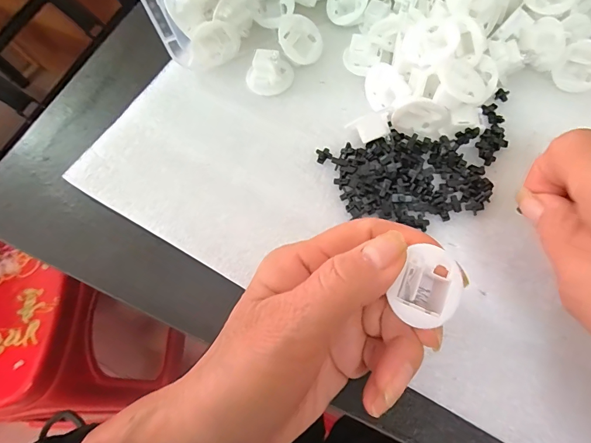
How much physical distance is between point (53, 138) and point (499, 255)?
30.5 centimetres

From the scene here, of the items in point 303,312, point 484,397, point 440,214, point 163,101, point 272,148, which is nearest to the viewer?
point 303,312

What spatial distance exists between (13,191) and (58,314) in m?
0.370

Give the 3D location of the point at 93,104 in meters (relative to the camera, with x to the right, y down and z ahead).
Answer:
(-0.145, -0.085, 0.300)

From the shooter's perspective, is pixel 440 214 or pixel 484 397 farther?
pixel 440 214

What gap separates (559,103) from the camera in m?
0.243

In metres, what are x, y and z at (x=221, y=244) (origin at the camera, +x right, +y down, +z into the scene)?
(-0.043, 0.013, 0.237)

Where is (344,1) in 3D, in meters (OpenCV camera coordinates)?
(0.035, -0.158, 0.278)

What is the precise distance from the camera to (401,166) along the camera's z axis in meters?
0.229

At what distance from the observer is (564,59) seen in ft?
0.775

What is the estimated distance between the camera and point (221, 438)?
159mm

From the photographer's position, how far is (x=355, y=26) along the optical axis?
0.284 metres

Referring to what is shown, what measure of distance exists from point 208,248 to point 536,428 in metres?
0.195

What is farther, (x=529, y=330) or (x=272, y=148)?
(x=272, y=148)

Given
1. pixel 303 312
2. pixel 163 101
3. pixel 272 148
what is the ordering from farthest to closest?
pixel 163 101 > pixel 272 148 > pixel 303 312

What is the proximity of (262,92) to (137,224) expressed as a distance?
119 mm

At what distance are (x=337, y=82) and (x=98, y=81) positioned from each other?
0.577 ft

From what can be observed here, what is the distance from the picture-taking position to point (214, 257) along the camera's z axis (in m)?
0.234

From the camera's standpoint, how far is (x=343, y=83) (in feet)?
0.889

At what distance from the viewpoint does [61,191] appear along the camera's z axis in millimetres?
277

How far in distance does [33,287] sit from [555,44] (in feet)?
2.320

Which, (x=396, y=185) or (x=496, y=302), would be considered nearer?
(x=496, y=302)

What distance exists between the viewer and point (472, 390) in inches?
7.38
